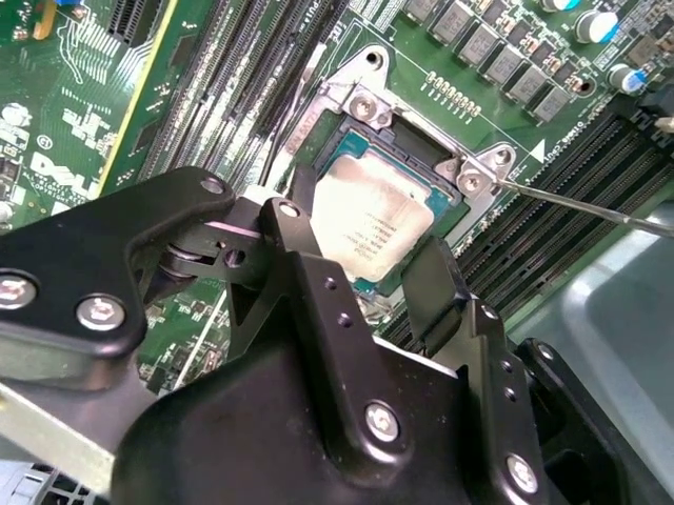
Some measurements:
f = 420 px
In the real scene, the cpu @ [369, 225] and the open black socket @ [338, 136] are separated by 3.4cm, point to point.
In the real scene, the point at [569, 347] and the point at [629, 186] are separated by 6.5cm, point to point.
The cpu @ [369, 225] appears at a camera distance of 15.5cm.
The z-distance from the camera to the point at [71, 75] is 13.7cm.
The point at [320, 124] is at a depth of 14.3cm.
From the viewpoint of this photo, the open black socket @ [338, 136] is 14.3cm away.
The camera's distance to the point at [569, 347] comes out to 16.3cm.
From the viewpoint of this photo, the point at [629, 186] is 14.9cm away.
